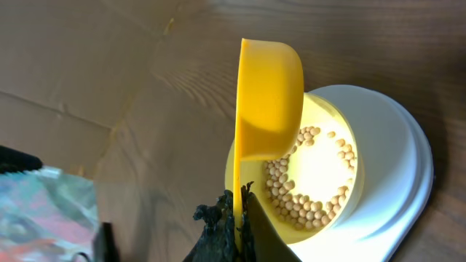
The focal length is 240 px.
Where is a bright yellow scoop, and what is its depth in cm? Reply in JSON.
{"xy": [271, 81], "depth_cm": 10.6}
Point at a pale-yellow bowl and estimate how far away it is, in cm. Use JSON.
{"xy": [317, 172], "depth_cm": 19.7}
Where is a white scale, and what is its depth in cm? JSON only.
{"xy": [362, 239], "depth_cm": 17.4}
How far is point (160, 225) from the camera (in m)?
0.427
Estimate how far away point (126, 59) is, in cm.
81.3
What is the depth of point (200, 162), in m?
0.406
